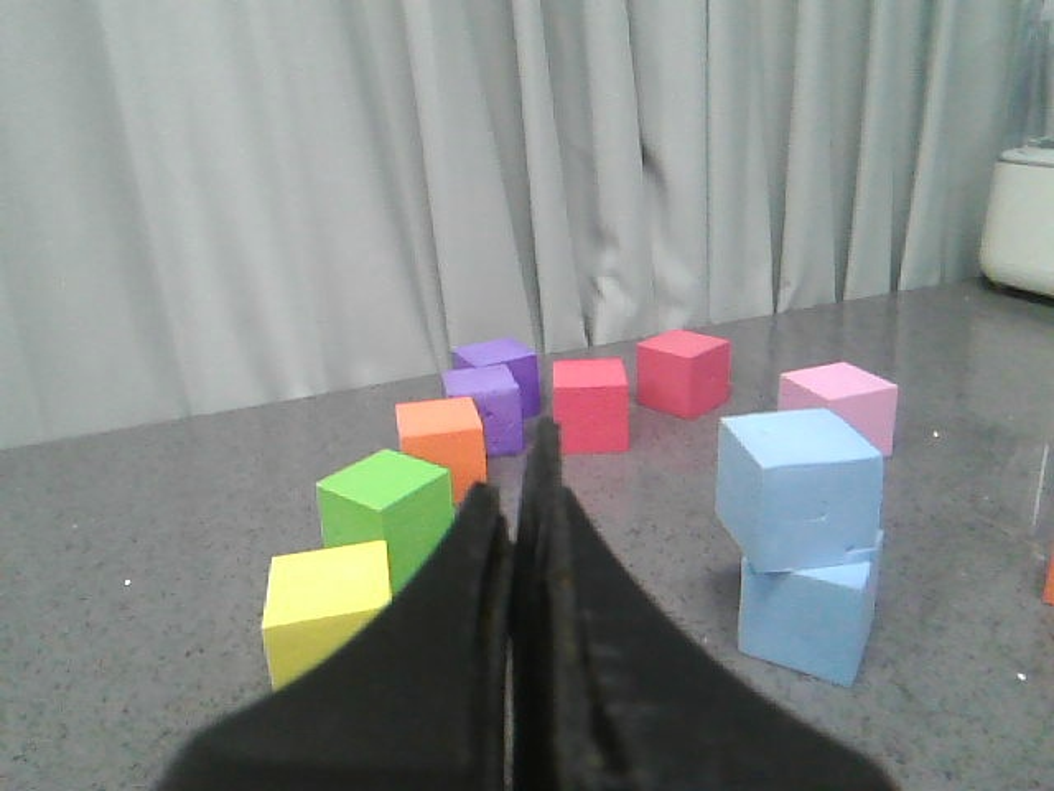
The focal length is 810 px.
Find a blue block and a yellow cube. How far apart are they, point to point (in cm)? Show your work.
Blue block: at (799, 477), depth ≈ 38.4 cm
Yellow cube: at (323, 592), depth ≈ 40.0 cm
Gap in the image plane ≈ 23.7 cm
Depth gap = 40.0 − 38.4 = 1.6 cm
Straight-line distance = √(gap in the image plane² + depth gap²) = √(23.7² + 1.6²) = 23.8 cm
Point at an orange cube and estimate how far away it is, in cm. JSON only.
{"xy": [440, 432], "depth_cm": 57.3}
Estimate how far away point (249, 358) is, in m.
0.793
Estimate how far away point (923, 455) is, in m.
0.632
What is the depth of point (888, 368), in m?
0.807
